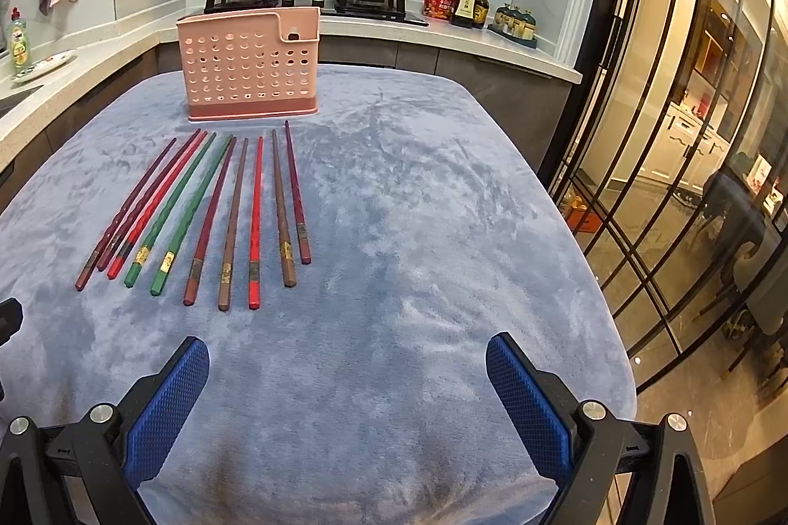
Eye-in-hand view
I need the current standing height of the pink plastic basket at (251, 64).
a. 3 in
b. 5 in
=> b.
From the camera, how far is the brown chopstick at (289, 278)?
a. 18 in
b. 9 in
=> b.
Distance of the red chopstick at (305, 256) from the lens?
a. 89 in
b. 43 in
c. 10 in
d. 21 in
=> c.
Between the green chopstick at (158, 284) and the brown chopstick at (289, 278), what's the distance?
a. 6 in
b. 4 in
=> b.
